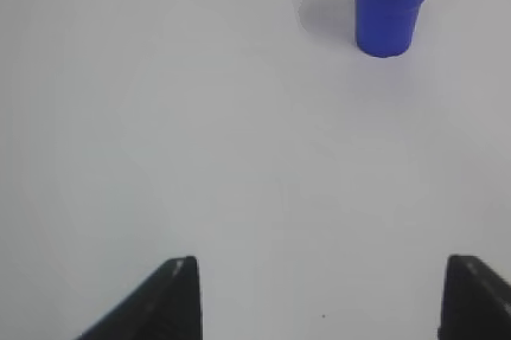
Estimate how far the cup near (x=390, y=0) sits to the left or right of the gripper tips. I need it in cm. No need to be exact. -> 6 centimetres right
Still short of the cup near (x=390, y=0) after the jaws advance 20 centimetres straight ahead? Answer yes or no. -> yes
